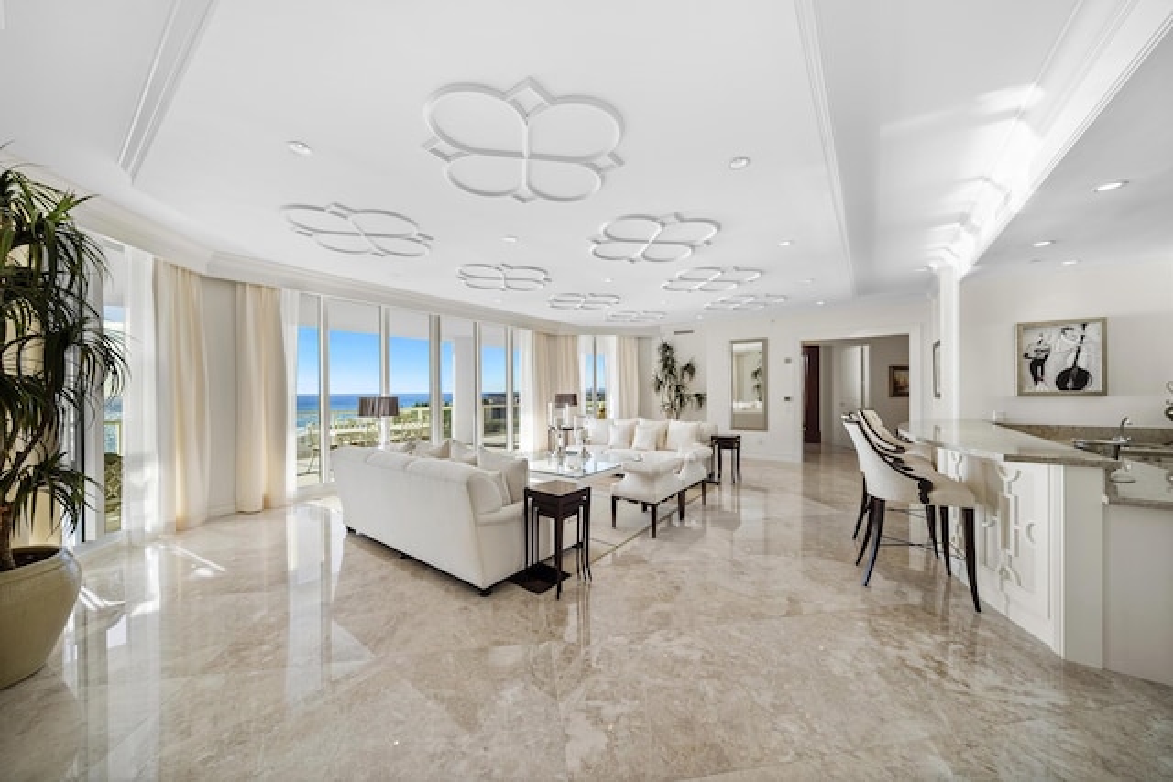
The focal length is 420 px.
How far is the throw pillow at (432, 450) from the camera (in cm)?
393.4
